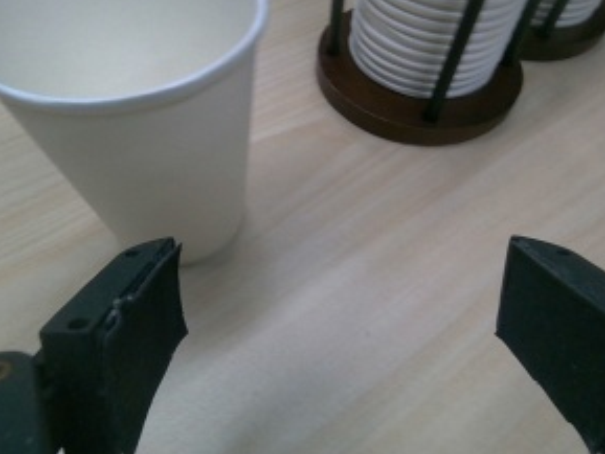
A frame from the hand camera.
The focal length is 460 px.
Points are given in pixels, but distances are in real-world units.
the spot at pixel (124, 233) → the spot at pixel (453, 155) length: 152 mm
the spot at pixel (256, 256) → the spot at pixel (212, 174) length: 54 mm
the spot at pixel (218, 327) → the spot at pixel (419, 17) length: 149 mm
closer to camera (the spot at pixel (453, 155) vs the spot at pixel (256, 256)): The spot at pixel (256, 256)
depth to the spot at pixel (212, 174): 137 mm
the spot at pixel (218, 327) range from camera: 166 mm
